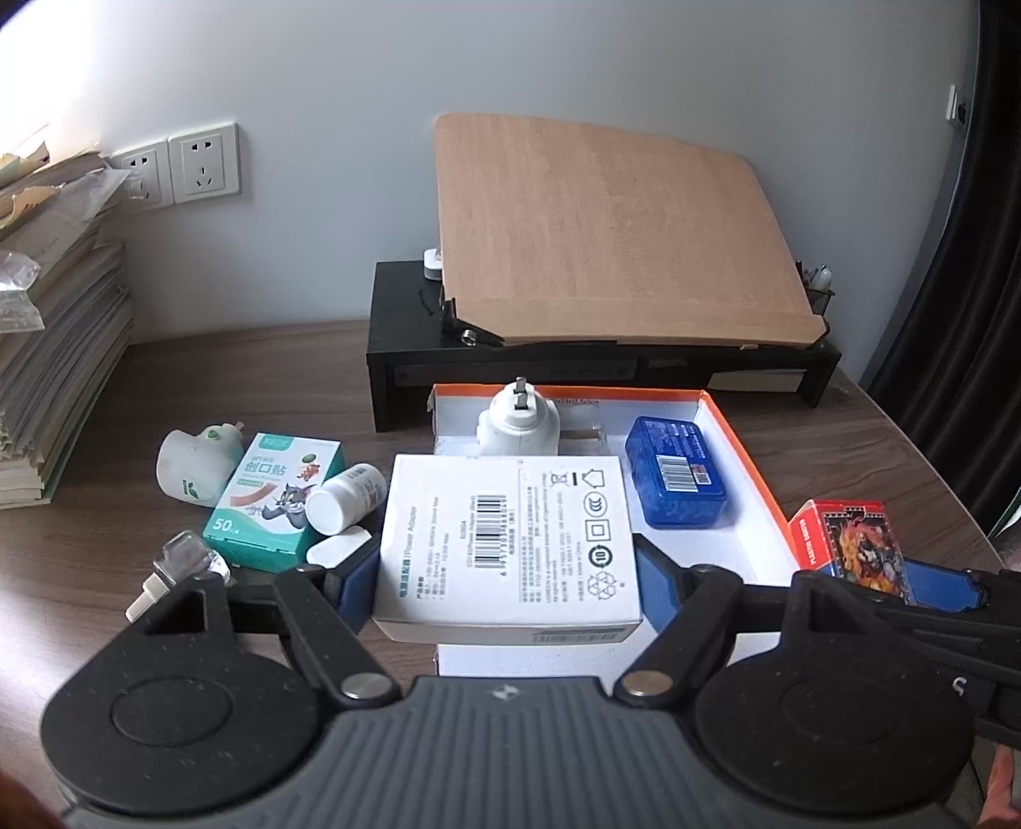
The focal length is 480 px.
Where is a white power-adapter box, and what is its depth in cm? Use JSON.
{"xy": [494, 551], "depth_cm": 13.0}
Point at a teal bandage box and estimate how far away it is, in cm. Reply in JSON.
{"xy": [260, 528], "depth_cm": 25.7}
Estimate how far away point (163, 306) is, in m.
0.455
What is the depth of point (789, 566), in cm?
26.3
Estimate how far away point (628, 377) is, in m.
0.466
